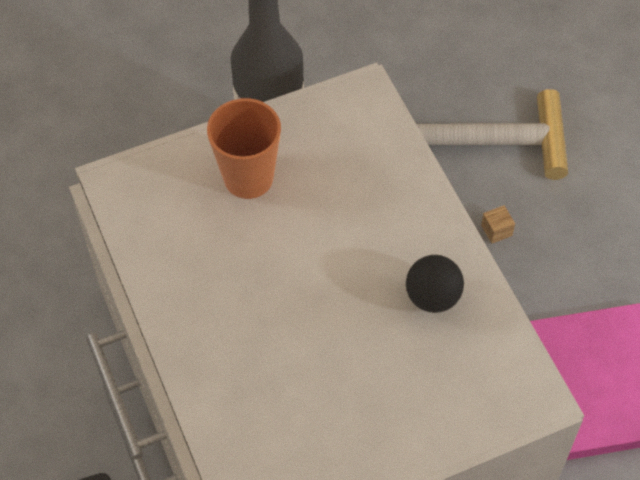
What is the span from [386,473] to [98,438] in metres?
0.384

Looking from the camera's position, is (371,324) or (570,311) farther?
(570,311)

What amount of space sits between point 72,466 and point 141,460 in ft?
0.335

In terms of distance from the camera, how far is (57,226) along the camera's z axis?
1509mm

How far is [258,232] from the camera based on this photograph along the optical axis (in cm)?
124.1

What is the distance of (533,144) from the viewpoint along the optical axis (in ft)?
5.092

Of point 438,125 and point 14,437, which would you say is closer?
point 14,437

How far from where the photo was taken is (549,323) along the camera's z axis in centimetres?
141.9

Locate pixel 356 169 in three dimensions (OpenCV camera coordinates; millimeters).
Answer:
(35, -67, 1277)

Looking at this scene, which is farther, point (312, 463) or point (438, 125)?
point (438, 125)

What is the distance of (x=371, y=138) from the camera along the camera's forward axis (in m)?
1.295

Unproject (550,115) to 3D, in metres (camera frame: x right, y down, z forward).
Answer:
(0.268, -0.145, 1.551)

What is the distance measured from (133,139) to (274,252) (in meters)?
0.404

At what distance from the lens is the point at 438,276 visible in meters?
1.158

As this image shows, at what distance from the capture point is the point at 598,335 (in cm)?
141.1

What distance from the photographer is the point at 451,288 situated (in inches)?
45.69

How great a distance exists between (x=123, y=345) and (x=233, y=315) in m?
0.248
